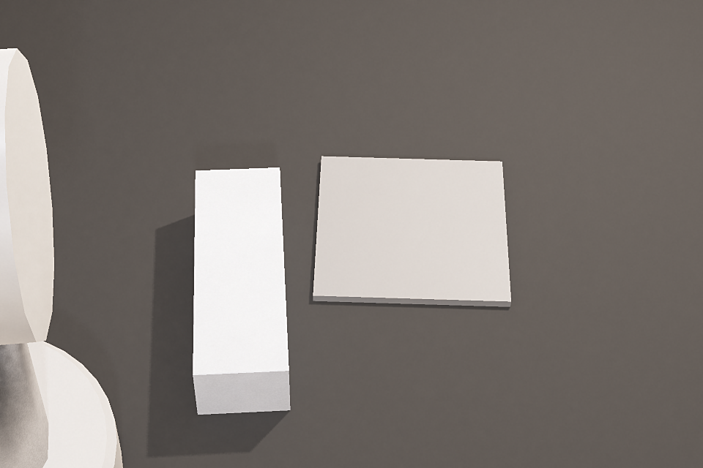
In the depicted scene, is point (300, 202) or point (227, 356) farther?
point (300, 202)

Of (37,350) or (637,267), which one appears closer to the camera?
(37,350)

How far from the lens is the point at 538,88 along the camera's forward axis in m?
0.83

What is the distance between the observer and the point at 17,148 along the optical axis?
0.47 metres

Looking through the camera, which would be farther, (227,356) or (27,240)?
(227,356)

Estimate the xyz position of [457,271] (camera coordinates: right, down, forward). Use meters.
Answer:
(0.056, 0.020, 0.727)

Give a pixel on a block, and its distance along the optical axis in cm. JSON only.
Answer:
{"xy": [239, 293], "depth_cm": 67.8}

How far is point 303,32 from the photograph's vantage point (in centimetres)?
86.4

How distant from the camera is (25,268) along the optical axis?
0.47m

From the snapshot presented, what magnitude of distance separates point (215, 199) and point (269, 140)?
0.09 meters

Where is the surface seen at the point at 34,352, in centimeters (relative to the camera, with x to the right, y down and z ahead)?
(-15.0, 5.6, 65.0)

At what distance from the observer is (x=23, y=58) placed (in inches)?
19.92

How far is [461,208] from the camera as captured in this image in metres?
0.76

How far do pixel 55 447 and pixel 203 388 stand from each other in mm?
77

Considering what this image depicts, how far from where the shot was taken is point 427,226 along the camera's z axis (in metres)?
0.75

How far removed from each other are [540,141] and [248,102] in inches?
6.87

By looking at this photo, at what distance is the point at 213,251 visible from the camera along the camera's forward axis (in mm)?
696

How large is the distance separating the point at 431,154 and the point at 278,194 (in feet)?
0.37
